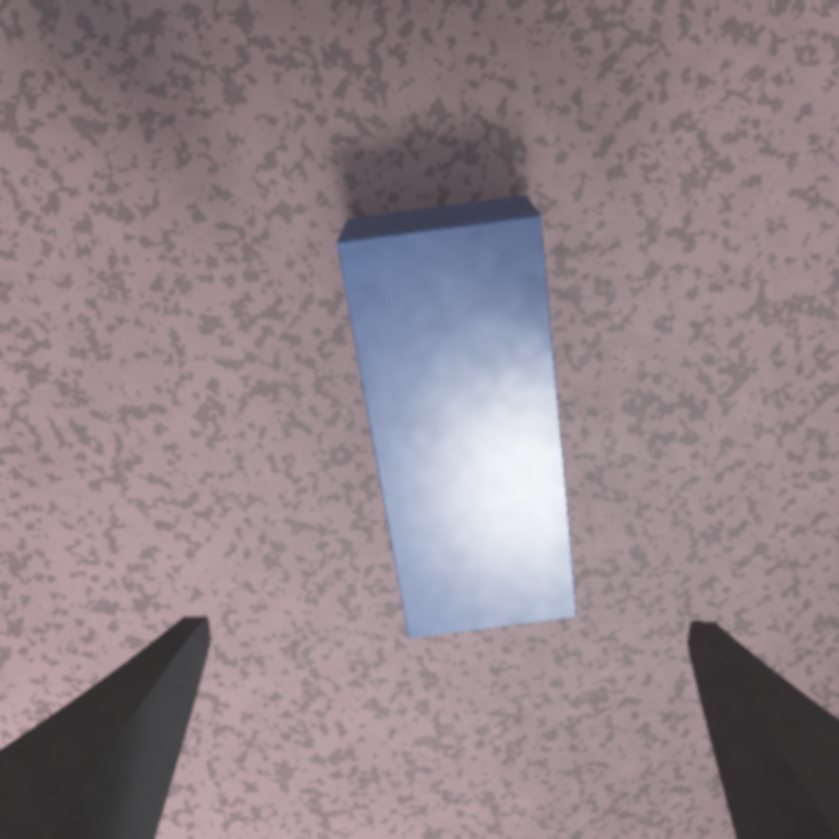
**How far must the end effector move forward until its tips are level with the block, in centimetres?**
6.2

**What is the up/down distance the TCP must travel in the tool frame to align with the block, in centimetres? Count down as positive.**
-0.9

**I'm trying to aim at the point at (794, 673) — tell me the sideways and up/down shift. (Unit: centimetres) Use signs: + is right and down.**
(9.6, 8.4)

**Fingertip proximity: the point at (6, 123) or the point at (170, 282)?**
point at (170, 282)

**remaining fingertip advance to the point at (794, 673), in centimetres?**
9.2

